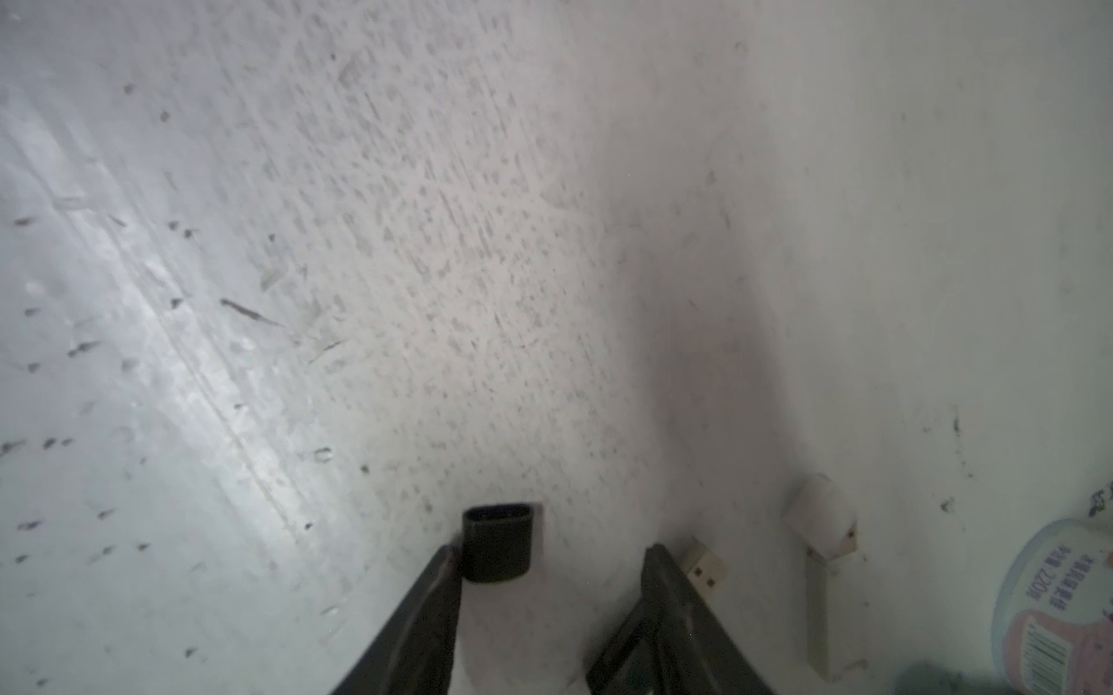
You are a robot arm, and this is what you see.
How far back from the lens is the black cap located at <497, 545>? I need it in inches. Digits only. 3.7
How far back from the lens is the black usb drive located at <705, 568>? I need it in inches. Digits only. 4.5
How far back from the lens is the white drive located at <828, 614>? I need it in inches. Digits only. 5.0
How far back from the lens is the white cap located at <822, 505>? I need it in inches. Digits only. 4.9
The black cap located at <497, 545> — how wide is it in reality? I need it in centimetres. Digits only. 1.7
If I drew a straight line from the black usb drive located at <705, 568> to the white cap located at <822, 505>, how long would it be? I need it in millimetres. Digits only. 45
